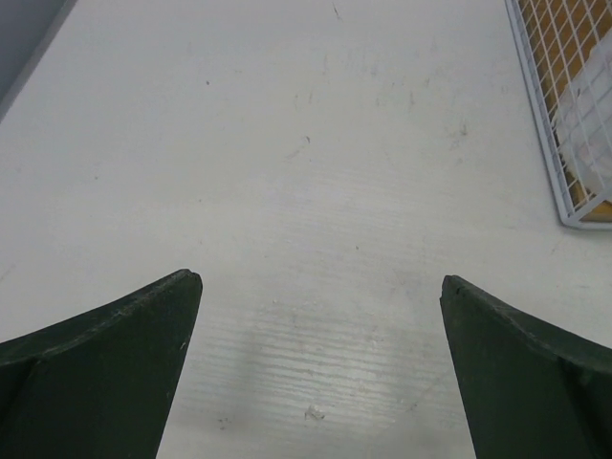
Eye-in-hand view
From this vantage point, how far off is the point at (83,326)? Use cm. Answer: Roughly 9.5 cm.
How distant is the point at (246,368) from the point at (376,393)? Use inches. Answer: roughly 2.5 in
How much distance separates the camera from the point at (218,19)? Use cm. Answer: It's about 30.7 cm away.
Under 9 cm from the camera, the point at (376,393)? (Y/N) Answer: N
